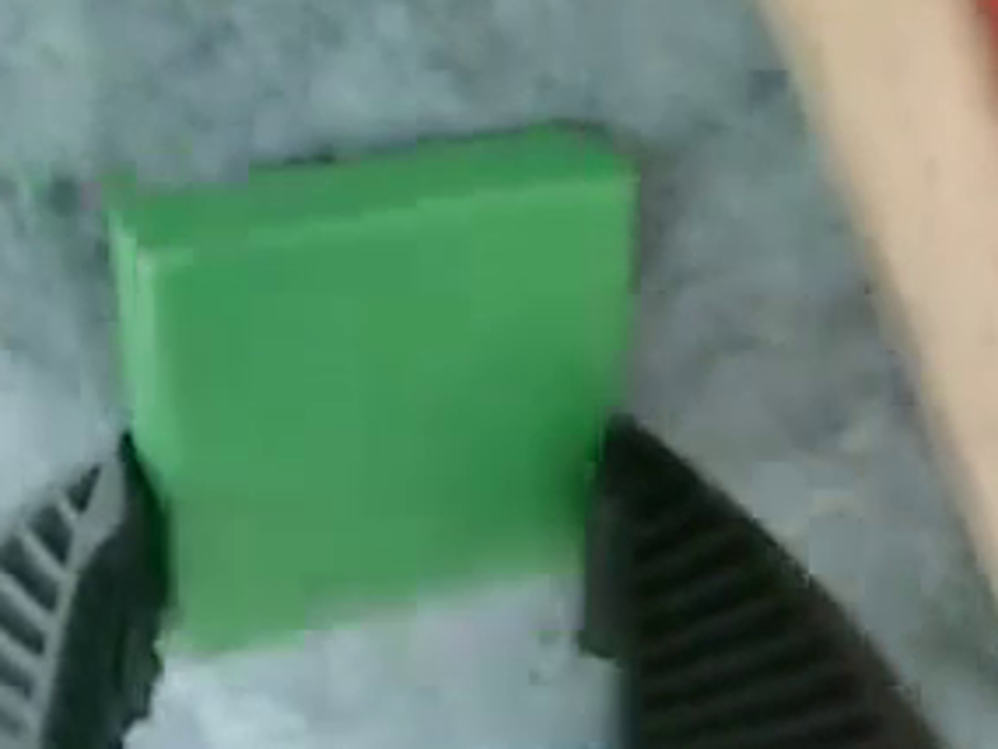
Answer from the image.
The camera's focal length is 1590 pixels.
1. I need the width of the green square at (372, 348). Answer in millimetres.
33
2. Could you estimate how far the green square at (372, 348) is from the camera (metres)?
0.102
